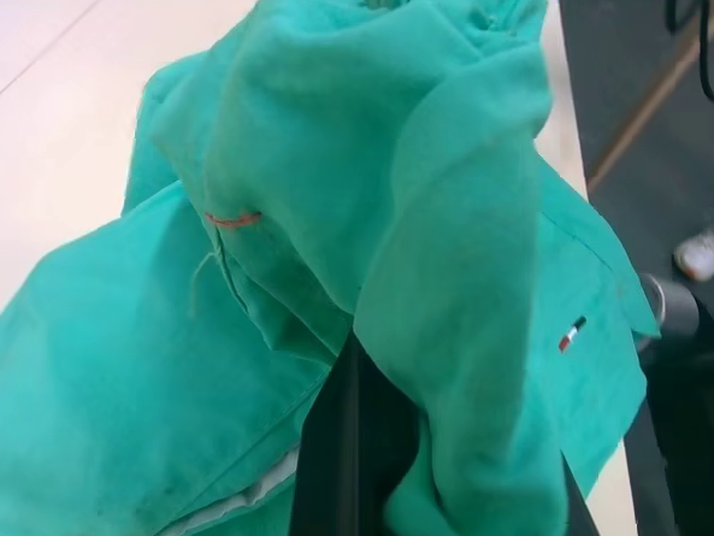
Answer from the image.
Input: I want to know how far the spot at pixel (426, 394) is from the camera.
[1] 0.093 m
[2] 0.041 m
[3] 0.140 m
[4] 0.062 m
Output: [4] 0.062 m
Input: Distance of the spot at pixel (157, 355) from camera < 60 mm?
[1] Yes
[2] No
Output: [2] No
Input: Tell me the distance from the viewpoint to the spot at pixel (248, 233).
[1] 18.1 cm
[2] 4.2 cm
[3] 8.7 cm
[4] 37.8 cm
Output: [3] 8.7 cm
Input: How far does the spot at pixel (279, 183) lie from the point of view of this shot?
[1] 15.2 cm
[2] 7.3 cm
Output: [2] 7.3 cm
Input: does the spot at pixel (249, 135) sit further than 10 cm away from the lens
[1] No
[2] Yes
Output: [1] No
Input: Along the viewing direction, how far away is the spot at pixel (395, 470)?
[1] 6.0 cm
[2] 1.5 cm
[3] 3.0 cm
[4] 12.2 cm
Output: [1] 6.0 cm
